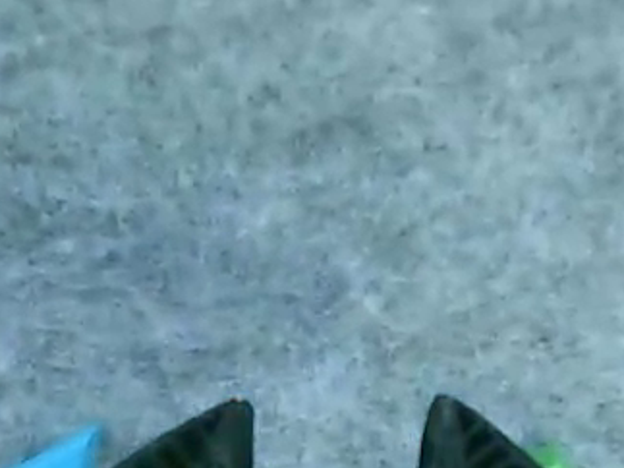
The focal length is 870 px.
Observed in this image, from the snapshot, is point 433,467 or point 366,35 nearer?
point 433,467

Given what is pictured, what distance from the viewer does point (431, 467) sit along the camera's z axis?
4.57 inches

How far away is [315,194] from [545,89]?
4.0cm

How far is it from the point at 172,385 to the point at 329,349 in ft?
0.093

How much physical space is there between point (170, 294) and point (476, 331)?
52 mm

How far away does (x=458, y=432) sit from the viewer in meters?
0.118

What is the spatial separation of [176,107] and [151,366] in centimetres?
4.5

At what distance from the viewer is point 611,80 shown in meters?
0.137

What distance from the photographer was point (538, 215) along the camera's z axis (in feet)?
0.463

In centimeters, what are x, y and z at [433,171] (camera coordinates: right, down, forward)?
(2.0, -1.0, 14.2)

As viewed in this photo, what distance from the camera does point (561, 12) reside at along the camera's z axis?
137 mm

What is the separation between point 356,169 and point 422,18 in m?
0.026

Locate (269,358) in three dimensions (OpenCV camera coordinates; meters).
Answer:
(-0.007, 0.021, 0.149)

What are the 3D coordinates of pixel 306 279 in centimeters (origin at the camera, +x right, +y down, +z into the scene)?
(-0.1, 0.8, 14.6)

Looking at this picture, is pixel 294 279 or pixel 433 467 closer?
pixel 433 467

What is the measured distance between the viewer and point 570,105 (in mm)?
138

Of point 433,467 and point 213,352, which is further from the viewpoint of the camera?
point 213,352

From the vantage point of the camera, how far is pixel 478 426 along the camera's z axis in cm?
11.9

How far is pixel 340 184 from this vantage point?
14.4 cm

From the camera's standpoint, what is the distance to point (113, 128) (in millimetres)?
147
